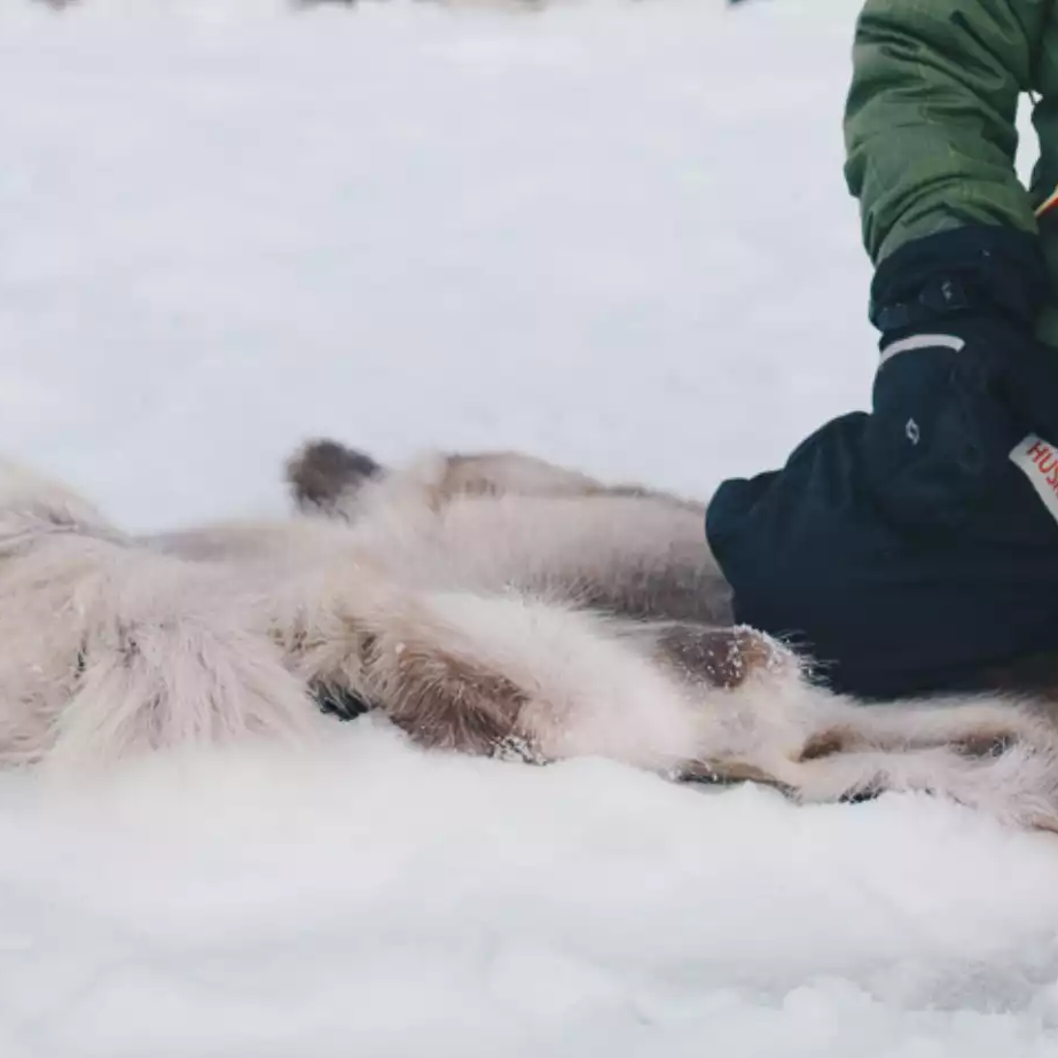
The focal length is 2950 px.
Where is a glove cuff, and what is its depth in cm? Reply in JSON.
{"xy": [959, 279], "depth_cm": 245.2}
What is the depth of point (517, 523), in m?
2.66
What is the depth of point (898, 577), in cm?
244.2
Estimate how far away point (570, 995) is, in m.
1.92
